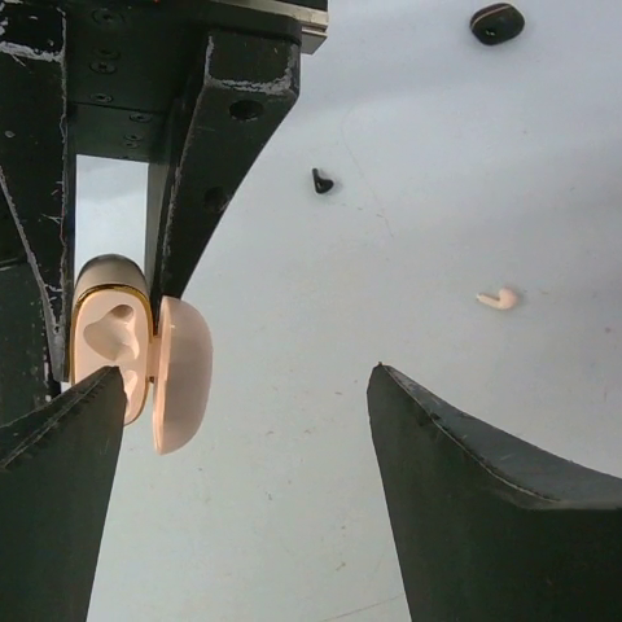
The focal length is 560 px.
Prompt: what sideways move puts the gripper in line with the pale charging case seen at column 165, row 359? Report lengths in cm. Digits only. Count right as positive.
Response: -2

